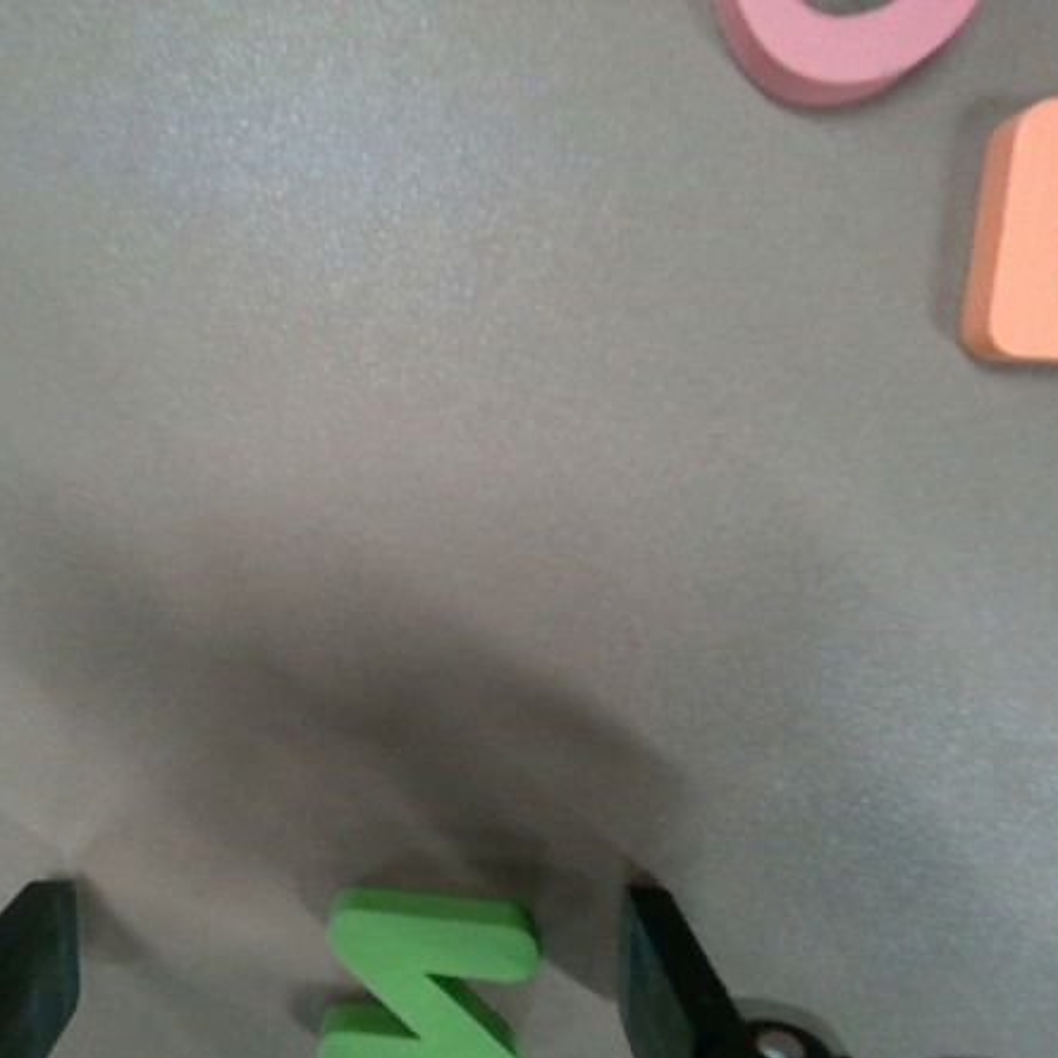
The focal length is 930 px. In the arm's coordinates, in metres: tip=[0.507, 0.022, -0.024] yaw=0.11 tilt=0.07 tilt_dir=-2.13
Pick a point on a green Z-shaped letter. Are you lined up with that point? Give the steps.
Green Z-shaped letter: at (431, 1037)
Spot straight below the gripper: (350, 933)
Error right in the picture ≈ 0.015 m
Error up in the picture ≈ -0.004 m
Picture right, in the arm's axes = (cos(yaw), sin(yaw)) = (cos(0.11), sin(0.11)) = (0.994, 0.110)
Picture up, in the arm's axes = (-sin(yaw), cos(yaw)) = (-0.110, 0.994)
Move = error right * picture right + error up * picture up = 0.015 * (0.994, 0.110) + (-0.004) * (-0.110, 0.994) = (0.015, -0.002) m
Goal = tip + move = (0.507, 0.022) + (0.015, -0.002) = (0.522, 0.020) m
Distance to move = sqrt(0.015^2 + (-0.002)^2) = 0.015 m
Lined up (within 0.02 m)? 0.015 < 0.02, so yes
